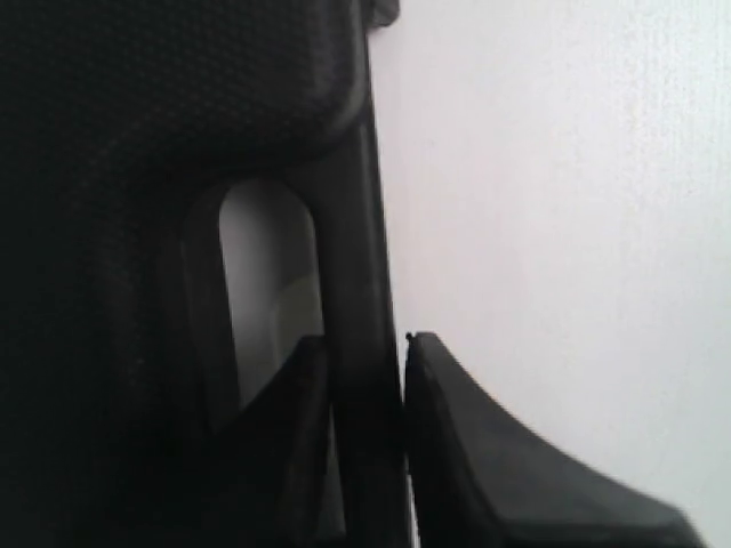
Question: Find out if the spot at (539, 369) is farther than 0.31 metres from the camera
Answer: No.

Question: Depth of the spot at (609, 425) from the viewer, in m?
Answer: About 0.148 metres.

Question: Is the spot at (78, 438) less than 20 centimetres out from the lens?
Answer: Yes.

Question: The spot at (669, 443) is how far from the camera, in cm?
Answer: About 14.8 centimetres.

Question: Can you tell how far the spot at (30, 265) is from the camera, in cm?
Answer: About 9.1 centimetres.

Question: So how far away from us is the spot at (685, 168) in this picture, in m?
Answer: About 0.137 metres.

